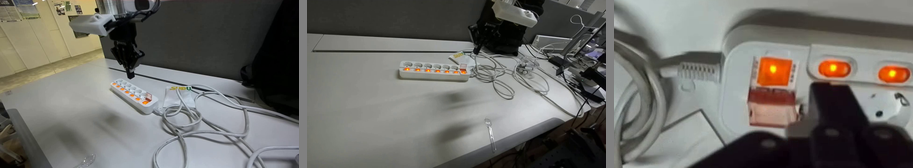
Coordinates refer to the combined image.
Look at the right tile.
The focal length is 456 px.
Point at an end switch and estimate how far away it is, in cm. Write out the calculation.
Position in the image: (775, 70)
Edges: (757, 70), (791, 74)
Apparent span = sqrt((791 - 757)^2 + (74 - 70)^2) = 34 px
True span: about 2.3 cm
Depth = focal length * true span / apparent span = 456 * 2.3 / 34 = 30.8 cm
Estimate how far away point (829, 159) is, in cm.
11.2
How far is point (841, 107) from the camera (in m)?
0.15
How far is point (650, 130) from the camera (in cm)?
34.1
